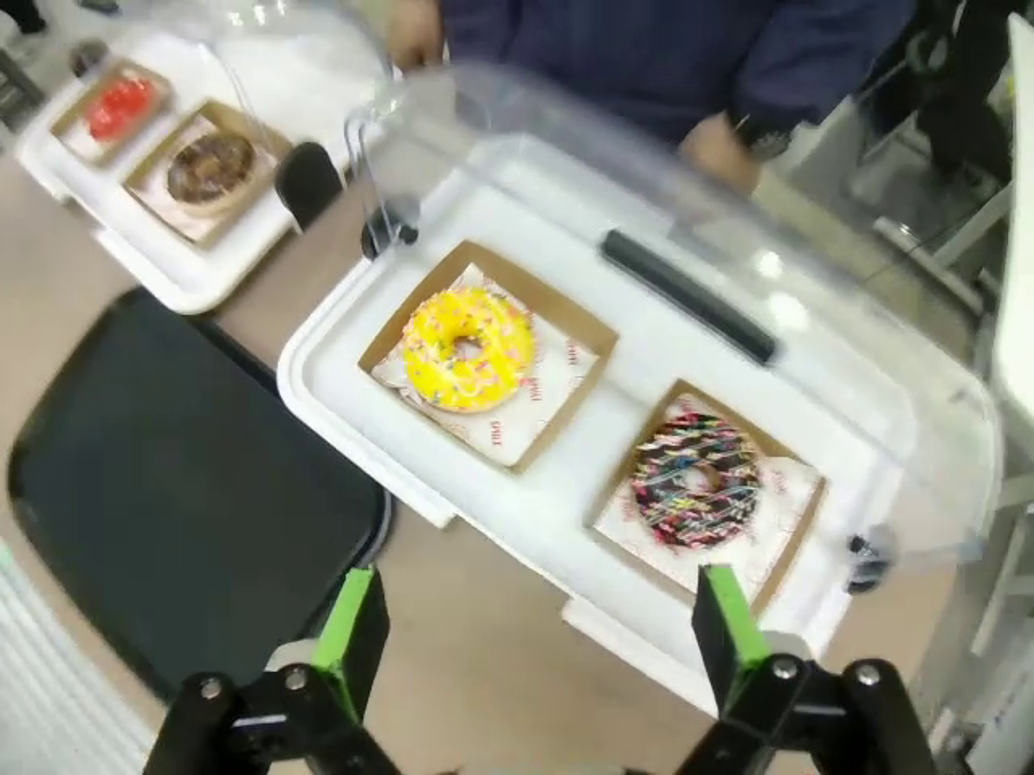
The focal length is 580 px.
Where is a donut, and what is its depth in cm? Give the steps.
Location: (469, 343)
Edges: (403, 350), (533, 350)
Span in the image = 533 - 403 = 130 px
Physical span ≈ 9.2 cm
Distance = focal length · physical span / span in the image = 580 · 9.2 / 130 = 41.0 cm
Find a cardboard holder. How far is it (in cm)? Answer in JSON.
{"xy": [546, 302], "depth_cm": 42.9}
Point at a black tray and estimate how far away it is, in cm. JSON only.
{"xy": [199, 523], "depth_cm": 40.0}
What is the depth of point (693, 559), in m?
0.391
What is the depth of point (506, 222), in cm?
47.4
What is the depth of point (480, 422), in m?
0.419
